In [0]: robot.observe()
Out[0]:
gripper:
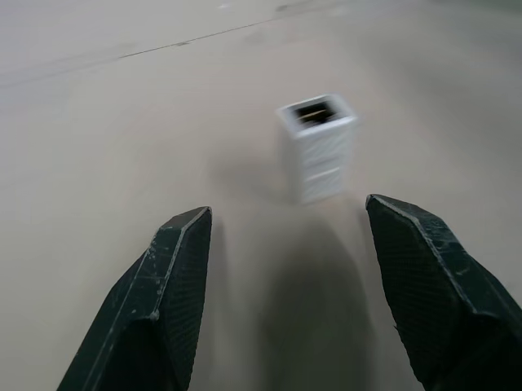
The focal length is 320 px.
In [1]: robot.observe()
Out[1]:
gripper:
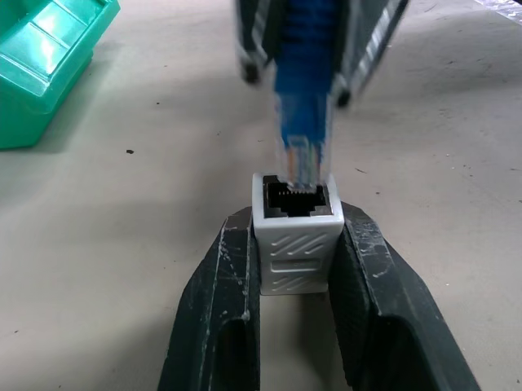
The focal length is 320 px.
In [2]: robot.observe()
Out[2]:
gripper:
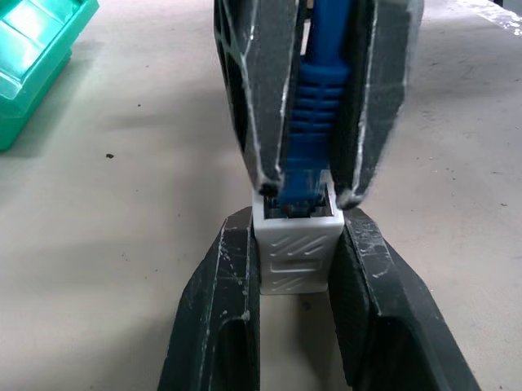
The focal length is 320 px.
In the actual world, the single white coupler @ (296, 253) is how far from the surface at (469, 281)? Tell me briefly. Best guess: 51 mm.
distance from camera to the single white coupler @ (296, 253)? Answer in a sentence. I'd estimate 78 mm.
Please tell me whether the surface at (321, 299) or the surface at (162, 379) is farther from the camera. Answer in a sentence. The surface at (321, 299) is more distant.
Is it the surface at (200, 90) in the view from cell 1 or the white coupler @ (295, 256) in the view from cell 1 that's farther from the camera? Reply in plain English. Looks like the surface at (200, 90) in the view from cell 1.
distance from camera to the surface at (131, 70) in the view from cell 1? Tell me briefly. 195 mm or so.
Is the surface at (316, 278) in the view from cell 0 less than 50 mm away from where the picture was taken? No
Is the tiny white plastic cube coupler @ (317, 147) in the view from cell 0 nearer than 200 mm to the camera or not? Yes
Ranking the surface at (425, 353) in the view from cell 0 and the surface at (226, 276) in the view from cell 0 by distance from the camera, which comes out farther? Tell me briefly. Farther: the surface at (226, 276) in the view from cell 0
